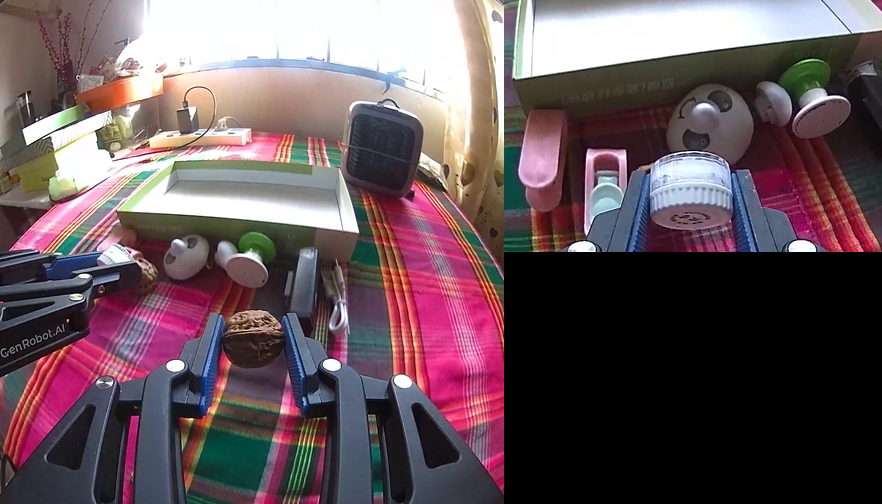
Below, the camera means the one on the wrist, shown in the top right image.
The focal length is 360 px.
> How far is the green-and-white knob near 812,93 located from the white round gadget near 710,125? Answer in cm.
about 6 cm
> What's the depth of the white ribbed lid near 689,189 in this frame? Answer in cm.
about 11 cm
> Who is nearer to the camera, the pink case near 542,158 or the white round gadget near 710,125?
the pink case
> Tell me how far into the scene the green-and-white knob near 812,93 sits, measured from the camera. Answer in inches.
about 7 in
